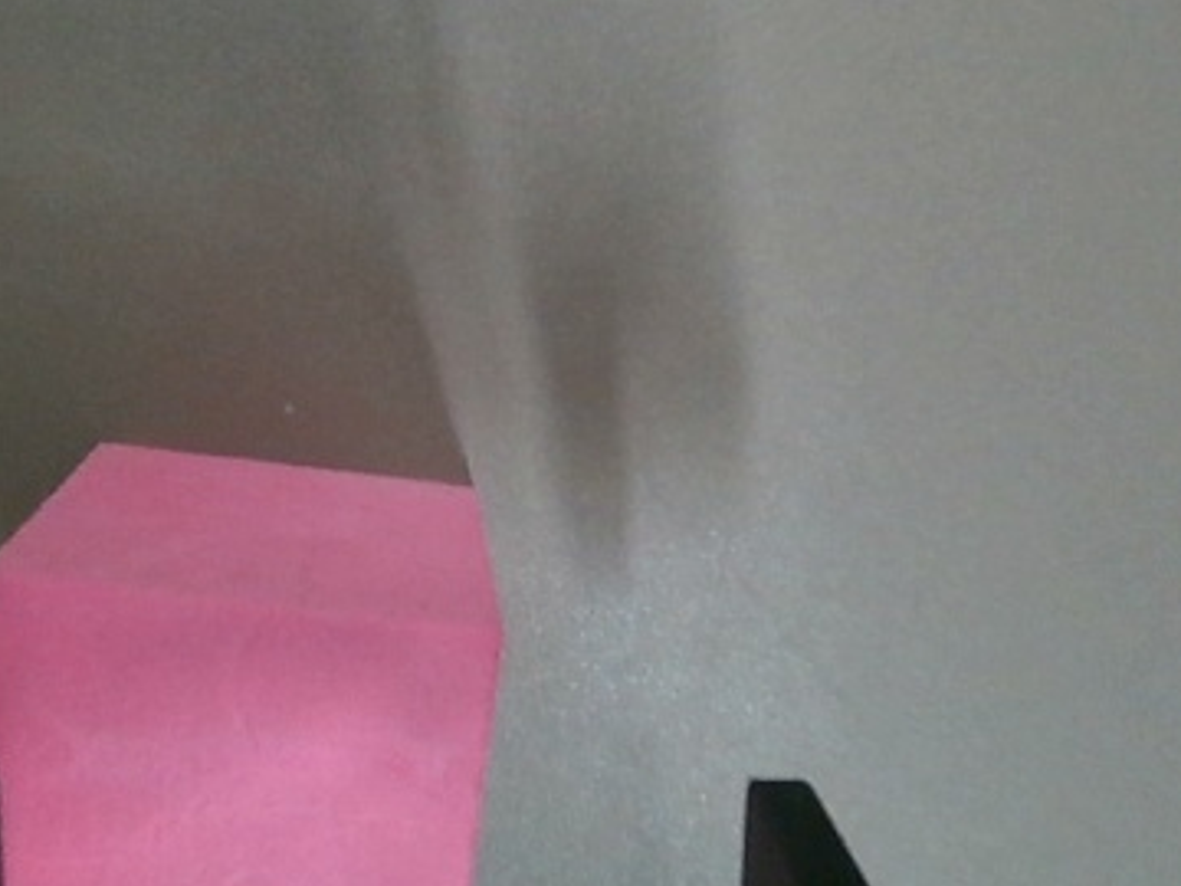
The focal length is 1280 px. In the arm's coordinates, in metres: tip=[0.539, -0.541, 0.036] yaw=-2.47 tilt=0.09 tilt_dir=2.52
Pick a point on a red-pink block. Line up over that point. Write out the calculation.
Red-pink block: at (241, 756)
Spot straight below the gripper: (373, 842)
Error right in the picture ≈ -0.014 m
Error up in the picture ≈ 0.021 m
Picture right, in the arm's axes = (cos(yaw), sin(yaw)) = (cos(-2.47), sin(-2.47)) = (-0.783, -0.622)
Picture up, in the arm's axes = (-sin(yaw), cos(yaw)) = (0.622, -0.783)
Move = error right · picture right + error up · picture up = -0.014 · (-0.783, -0.622) + 0.021 · (0.622, -0.783) = (0.024, -0.008) m
Goal = tip + move = (0.539, -0.541) + (0.024, -0.008) = (0.563, -0.549) m
Length of the move = √(0.024² + (-0.008)²) = 0.025 m
Lined up before the move (within 0.02 m)? 0.025 ≥ 0.02, so no
